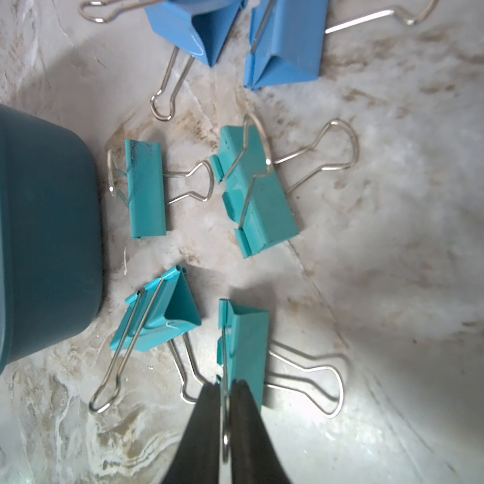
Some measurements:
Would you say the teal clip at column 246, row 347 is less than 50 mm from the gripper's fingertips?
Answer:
yes
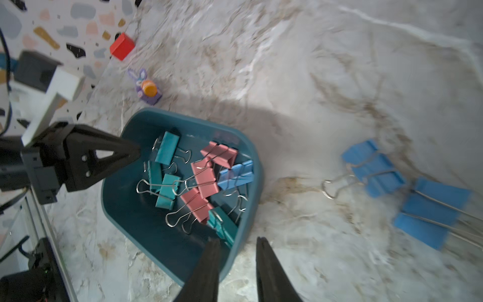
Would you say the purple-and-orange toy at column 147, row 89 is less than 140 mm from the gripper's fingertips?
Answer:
no
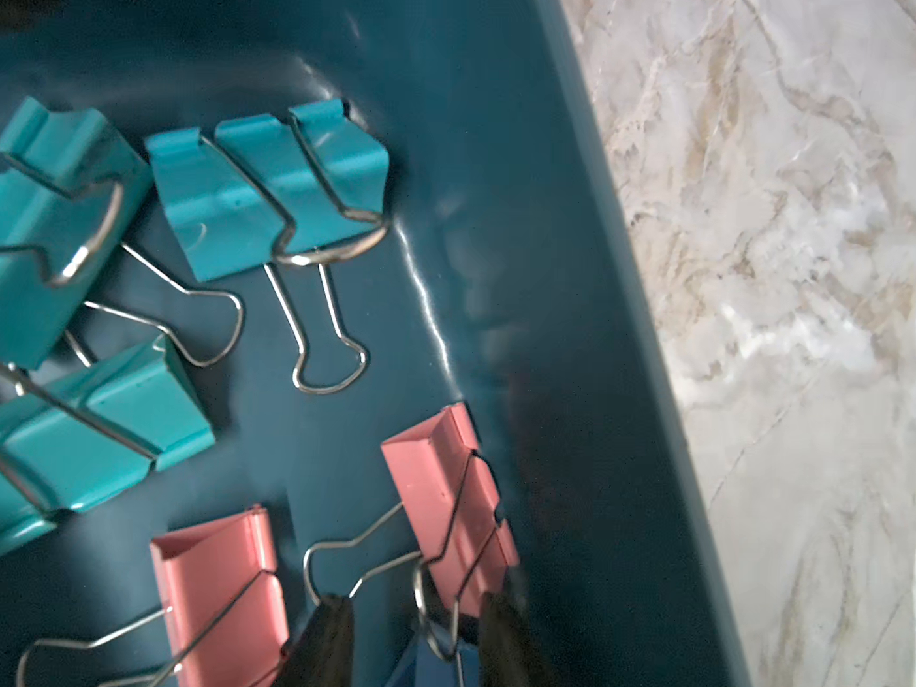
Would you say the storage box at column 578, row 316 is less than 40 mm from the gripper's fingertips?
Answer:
no
